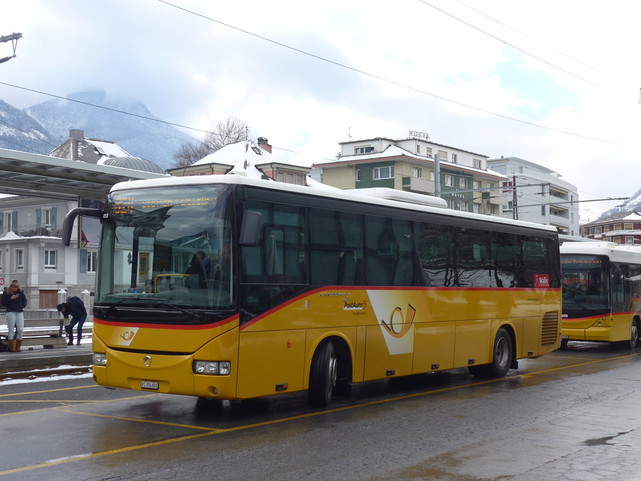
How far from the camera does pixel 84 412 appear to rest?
10.1 meters

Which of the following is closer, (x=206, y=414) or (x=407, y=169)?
(x=206, y=414)

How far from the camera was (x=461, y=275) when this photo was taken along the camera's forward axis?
13414 mm

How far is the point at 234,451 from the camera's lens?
301 inches

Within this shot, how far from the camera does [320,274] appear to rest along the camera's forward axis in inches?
408

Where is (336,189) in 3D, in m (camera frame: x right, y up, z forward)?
(0.25, 0.77, 11.55)

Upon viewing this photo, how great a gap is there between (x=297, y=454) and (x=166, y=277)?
9.47ft

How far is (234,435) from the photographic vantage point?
336 inches

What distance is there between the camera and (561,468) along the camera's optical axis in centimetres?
709

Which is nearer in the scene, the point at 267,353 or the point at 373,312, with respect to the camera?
the point at 267,353

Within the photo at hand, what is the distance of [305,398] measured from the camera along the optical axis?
11625 mm

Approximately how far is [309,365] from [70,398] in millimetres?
3963

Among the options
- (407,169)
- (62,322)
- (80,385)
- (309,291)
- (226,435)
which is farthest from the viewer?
(407,169)

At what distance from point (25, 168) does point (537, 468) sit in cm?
1302

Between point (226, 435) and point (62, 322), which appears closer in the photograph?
point (226, 435)

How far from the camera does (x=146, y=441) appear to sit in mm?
8203

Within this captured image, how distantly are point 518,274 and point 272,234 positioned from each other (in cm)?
716

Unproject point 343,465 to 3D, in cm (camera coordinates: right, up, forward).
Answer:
(22, -212, 713)

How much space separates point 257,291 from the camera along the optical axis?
30.7 ft

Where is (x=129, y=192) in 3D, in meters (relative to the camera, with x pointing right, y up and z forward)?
(-2.50, 0.63, 9.92)

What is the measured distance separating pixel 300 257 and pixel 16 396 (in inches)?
205

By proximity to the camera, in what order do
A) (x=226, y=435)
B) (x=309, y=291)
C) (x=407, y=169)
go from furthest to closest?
(x=407, y=169) > (x=309, y=291) > (x=226, y=435)

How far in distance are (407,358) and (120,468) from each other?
20.0 feet
